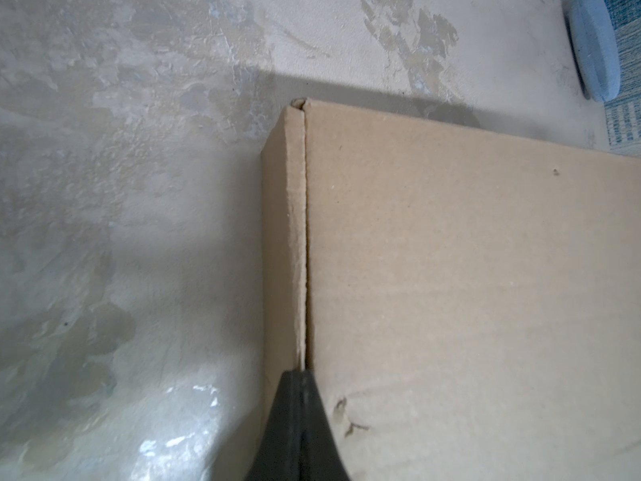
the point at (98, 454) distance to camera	4.0in
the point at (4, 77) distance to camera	3.6in
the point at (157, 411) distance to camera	4.5in
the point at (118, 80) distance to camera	4.4in
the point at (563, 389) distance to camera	6.7in
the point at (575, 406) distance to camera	6.8in
